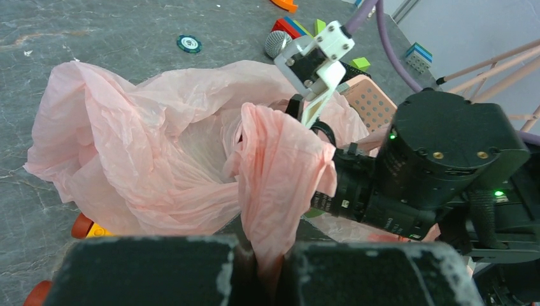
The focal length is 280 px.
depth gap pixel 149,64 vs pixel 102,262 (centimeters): 36
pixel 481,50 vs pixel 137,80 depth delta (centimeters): 37
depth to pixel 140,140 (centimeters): 16
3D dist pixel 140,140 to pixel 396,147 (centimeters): 15
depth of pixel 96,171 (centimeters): 19
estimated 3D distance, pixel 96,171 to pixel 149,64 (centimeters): 26
